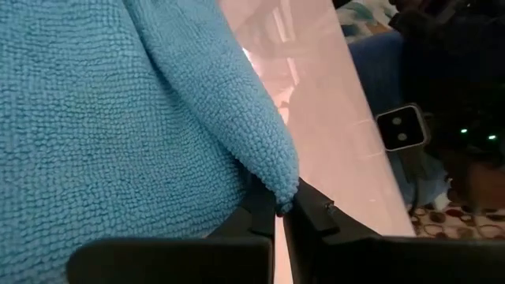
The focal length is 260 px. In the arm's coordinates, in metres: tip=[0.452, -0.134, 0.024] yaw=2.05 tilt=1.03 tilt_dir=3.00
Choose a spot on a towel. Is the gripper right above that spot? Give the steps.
Towel: at (278, 183)
Spot straight below the gripper: (240, 197)
Gap right in the image ≈ -0.015 m, after correcting for the viewing angle (in raw pixels, the point is right of the landing spot)
Gap up in the image ≈ -0.002 m
Image right, in the arm's axes = (cos(yaw), sin(yaw)) = (cos(2.05), sin(2.05)) = (-0.461, 0.887)
Image up, in the arm's axes = (-sin(yaw), cos(yaw)) = (-0.887, -0.461)
Move = gap right × image right + gap up × image up = -0.015 × (-0.461, 0.887) + (-0.002) × (-0.887, -0.461) = (0.009, -0.012) m
Target = tip + move = (0.452, -0.134) + (0.009, -0.012) = (0.461, -0.146) m
Length of the move = √(0.009² + (-0.012)²) = 0.015 m
Lined up (within 0.02 m)? 0.015 < 0.02, so yes
